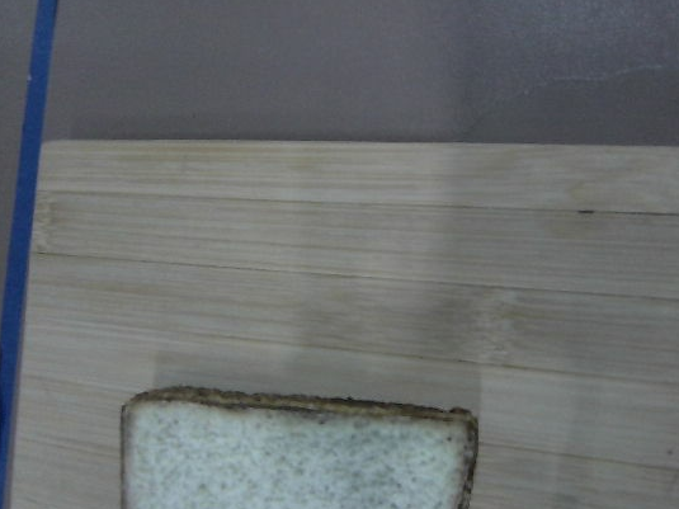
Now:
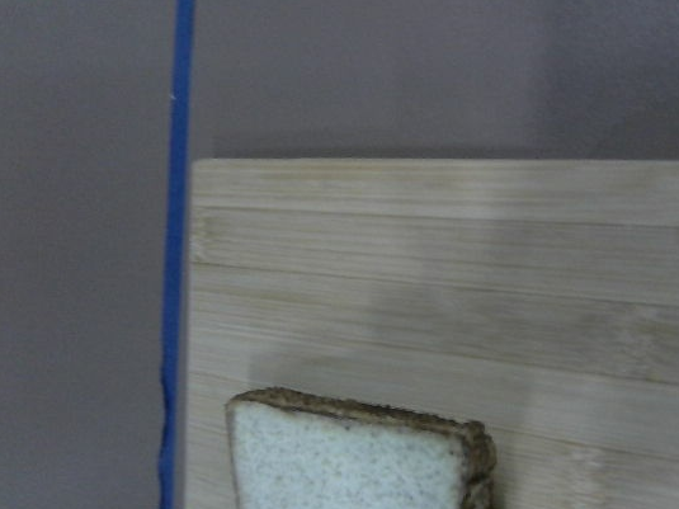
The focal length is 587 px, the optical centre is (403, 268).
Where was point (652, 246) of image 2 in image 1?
[510, 229]
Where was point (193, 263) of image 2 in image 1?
[34, 253]
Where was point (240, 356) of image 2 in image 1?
[81, 355]
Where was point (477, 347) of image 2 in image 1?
[337, 337]
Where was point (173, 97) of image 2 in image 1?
[29, 78]
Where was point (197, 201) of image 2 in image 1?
[43, 185]
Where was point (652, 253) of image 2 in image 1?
[510, 235]
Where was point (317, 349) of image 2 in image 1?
[167, 345]
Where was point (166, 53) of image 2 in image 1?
[26, 33]
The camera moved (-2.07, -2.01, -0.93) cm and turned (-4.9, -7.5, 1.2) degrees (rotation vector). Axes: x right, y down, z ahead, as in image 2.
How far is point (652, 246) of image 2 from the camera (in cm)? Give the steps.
Match in image 1: (510, 229)
Lens distortion: small
Without the rotation = (510, 229) rotated by (4.9, 7.5, -1.2) degrees = (592, 173)
Parallax in y = 173 − 246 = -73 px
Pixels from centre = 173 − 268 = -95 px
Depth = (focal length × move down − pixels from centre × move ahead) / parallax = (587 × (-2.01) − (-95) × (-0.93)) / (-73) = (-1179.87 − 88.35) / (-73) = -1268.22 / (-73) = 17.4 cm
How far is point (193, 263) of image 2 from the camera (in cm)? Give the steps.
Match in image 1: (34, 253)
Lens distortion: small
Without the rotation = (34, 253) rotated by (4.9, 7.5, -1.2) degrees = (131, 212)
Parallax in x = 131 − 193 = -62 px
Pixels from centre = 131 − 403 = -272 px
Depth = (focal length × move right − pixels from centre × move ahead) / parallax = (587 × (-2.07) − (-272) × (-0.93)) / (-62) = (-1215.09 − 252.96) / (-62) = -1468.05 / (-62) = 23.7 cm
